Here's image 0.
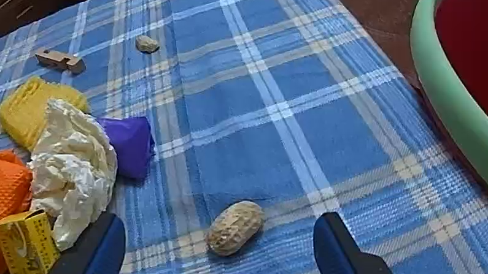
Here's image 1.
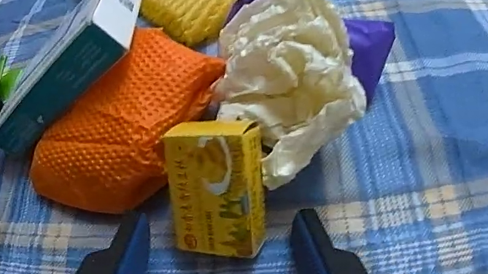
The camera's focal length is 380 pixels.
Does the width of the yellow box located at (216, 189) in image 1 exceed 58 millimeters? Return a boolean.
false
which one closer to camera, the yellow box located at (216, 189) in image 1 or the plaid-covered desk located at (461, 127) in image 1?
the yellow box
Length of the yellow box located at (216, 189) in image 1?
Best guess, 43 millimeters.
